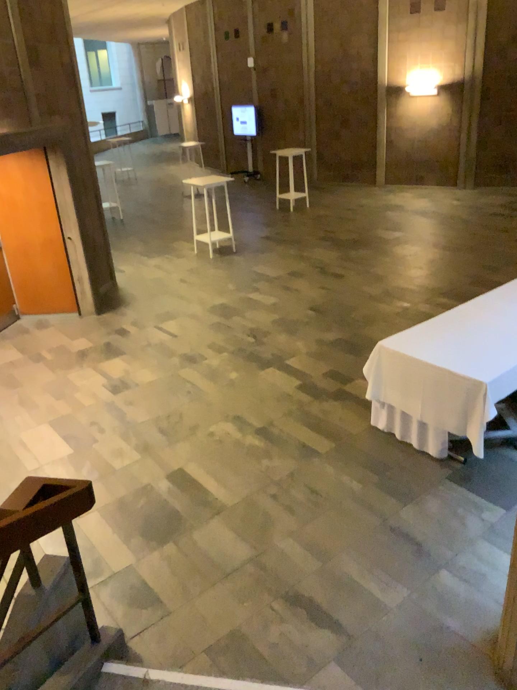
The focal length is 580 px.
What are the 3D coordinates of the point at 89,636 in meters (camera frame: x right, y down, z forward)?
(-0.80, 1.41, 2.72)

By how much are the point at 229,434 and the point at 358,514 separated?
51.7 inches

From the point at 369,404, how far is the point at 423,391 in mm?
642

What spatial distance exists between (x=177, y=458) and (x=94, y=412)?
108cm

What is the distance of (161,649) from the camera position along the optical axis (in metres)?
2.85

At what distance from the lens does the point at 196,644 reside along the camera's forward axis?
2.87m

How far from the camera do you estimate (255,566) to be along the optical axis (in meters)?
3.30

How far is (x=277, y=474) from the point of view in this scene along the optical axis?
4.05 metres

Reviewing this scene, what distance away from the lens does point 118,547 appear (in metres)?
3.50

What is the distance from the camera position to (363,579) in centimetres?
316

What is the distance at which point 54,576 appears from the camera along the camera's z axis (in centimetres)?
268

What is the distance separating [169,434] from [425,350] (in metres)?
2.08

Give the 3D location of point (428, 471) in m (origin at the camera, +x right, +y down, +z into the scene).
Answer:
(1.18, 0.93, 3.98)

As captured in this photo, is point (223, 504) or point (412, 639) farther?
point (223, 504)

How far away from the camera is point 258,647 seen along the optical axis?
111 inches

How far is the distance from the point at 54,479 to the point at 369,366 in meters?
2.56

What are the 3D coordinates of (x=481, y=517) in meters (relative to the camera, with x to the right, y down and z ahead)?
(1.37, 1.10, 3.52)

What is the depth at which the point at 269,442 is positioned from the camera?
442 centimetres

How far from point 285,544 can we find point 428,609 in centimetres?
87
